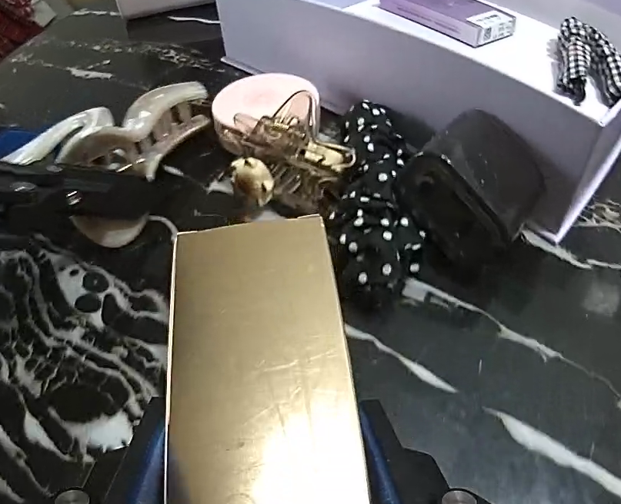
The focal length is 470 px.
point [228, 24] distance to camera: 25.8 centimeters.
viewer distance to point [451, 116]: 18.4 centimeters.
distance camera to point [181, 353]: 9.9 centimeters.
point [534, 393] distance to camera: 13.9 centimeters.
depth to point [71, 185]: 14.9 centimeters.
